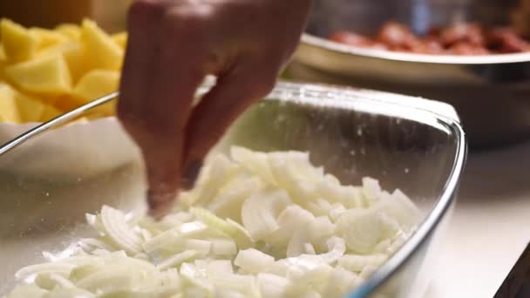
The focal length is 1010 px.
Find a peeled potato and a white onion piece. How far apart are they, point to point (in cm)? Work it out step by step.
Peeled potato: at (42, 75), depth ≈ 55.2 cm
White onion piece: at (263, 212), depth ≈ 49.0 cm
Gap across the image ≈ 14.0 cm
Depth gap = 55.2 - 49.0 = 6.2 cm
Distance = √(gap across the image² + depth gap²) = √(14.0² + 6.2²) = 15.3 cm
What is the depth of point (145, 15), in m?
0.362
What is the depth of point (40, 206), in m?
0.485
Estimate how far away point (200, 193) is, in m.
0.518
